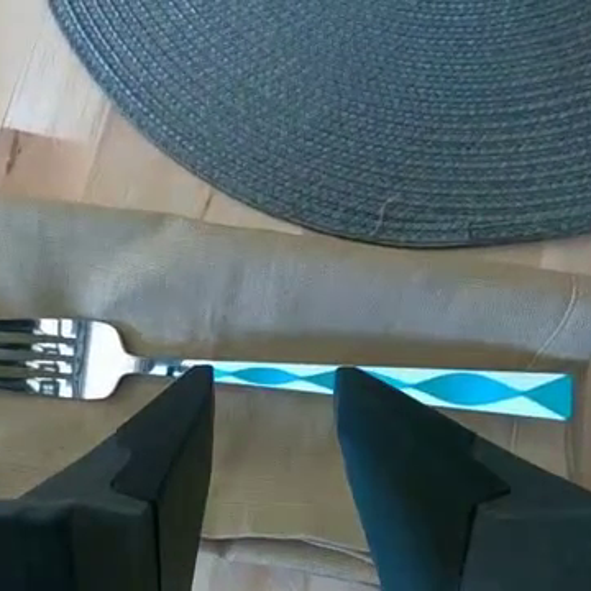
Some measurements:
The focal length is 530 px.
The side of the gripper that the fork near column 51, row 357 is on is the left.
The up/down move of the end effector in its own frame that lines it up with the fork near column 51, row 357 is 1.2 in down.
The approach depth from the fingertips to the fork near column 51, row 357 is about 3.2 in.
